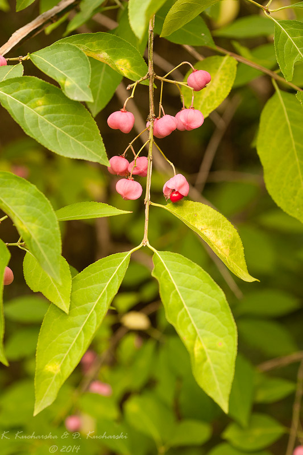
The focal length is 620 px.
the cluster of pink fruit seen at (160, 132) real width (inches) ... 2.0
the pink fruit capsule seen at (189, 119) aperture needed (inches) ... 0.5
the cluster of pink fruit seen at (160, 132) camera range (inches) ... 12.0
the cluster of pink fruit seen at (160, 132) major axis length (inches) ... 2.9
the green leaf seen at (199, 322) longest dimension (inches) ... 2.8
